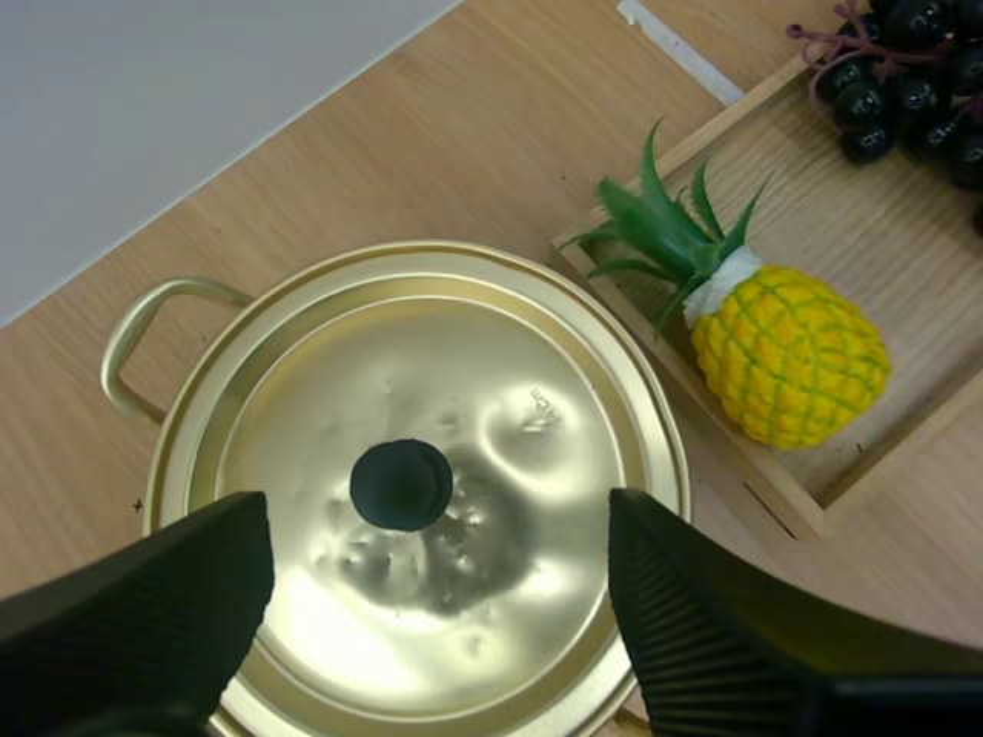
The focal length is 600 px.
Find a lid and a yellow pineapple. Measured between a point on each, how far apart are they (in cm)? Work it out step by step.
Lid: at (455, 614), depth ~ 17.8 cm
Yellow pineapple: at (796, 364), depth ~ 20.0 cm
Offset in the image plane ~ 13.6 cm
Depth offset = 20.0 - 17.8 = 2.2 cm
Straight-line distance = sqrt(offset in the image plane**2 + depth offset**2) = sqrt(13.6**2 + 2.2**2) = 13.8 cm
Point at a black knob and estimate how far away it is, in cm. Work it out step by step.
Pixel: (401, 476)
Edges: (401, 441), (401, 530)
Size in the image = 530 - 441 = 89 px
Actual size ~ 2.4 cm
Distance = focal length * actual size / size in the image = 600 * 2.4 / 89 = 16.2 cm
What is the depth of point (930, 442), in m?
0.231
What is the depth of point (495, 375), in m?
0.198
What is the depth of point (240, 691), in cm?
17.6
